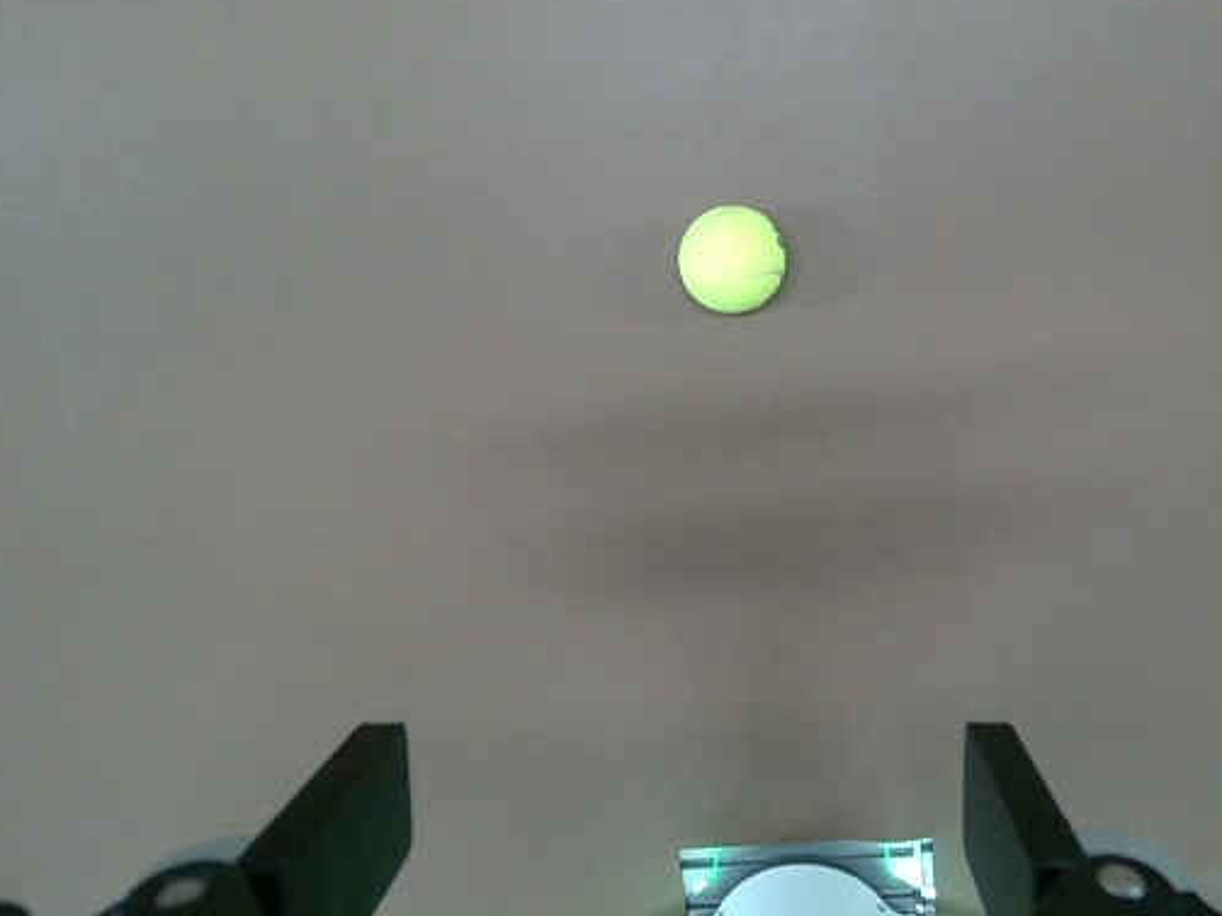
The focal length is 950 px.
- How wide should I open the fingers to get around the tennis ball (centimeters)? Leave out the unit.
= 6.7
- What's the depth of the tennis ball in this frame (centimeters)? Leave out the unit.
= 57.4
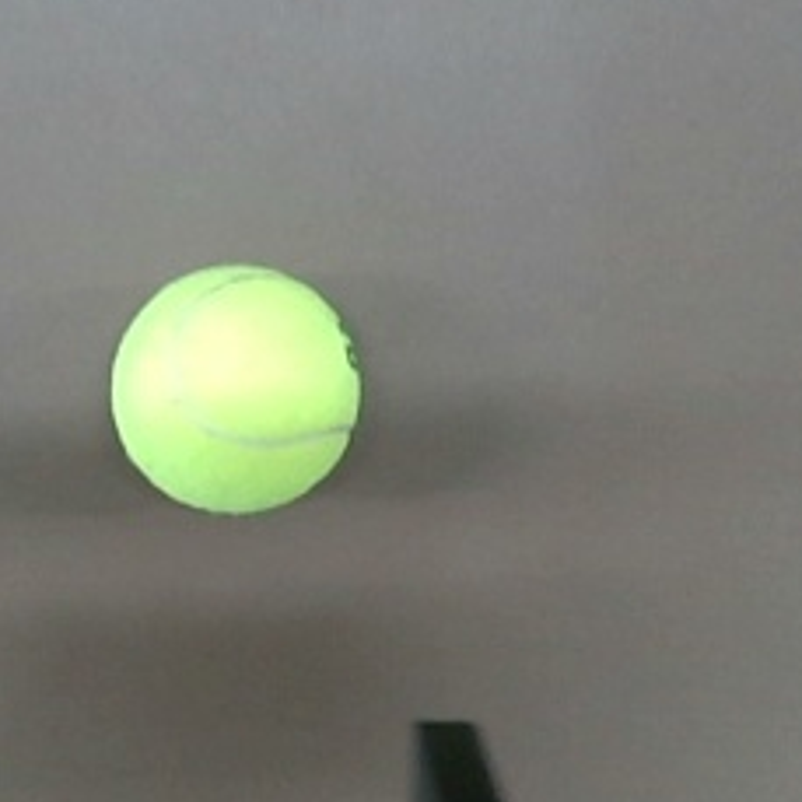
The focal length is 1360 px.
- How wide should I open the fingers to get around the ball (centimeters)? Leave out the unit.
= 6.7
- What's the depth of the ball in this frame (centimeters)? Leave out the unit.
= 35.5
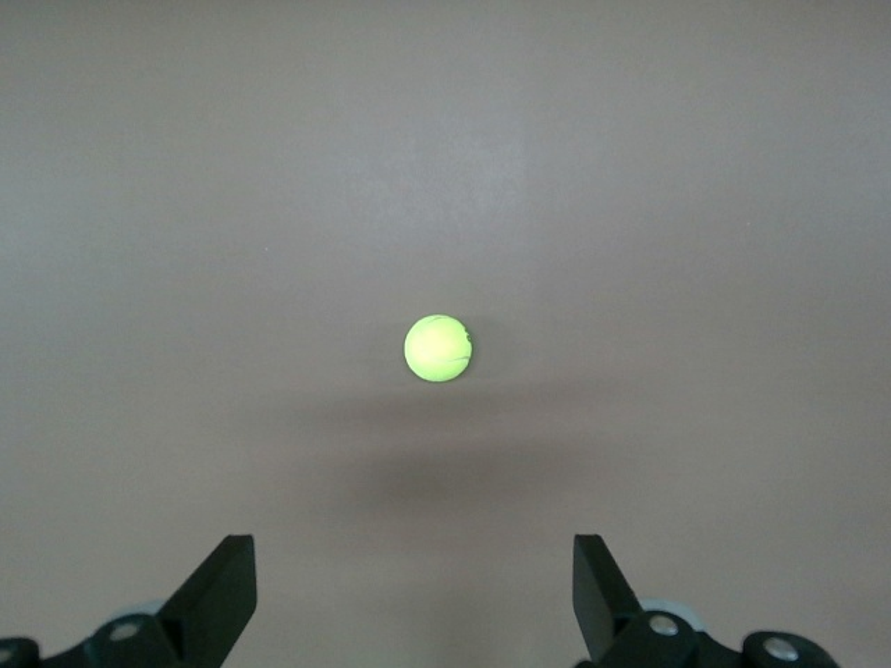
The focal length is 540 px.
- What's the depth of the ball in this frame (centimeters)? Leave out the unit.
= 52.6
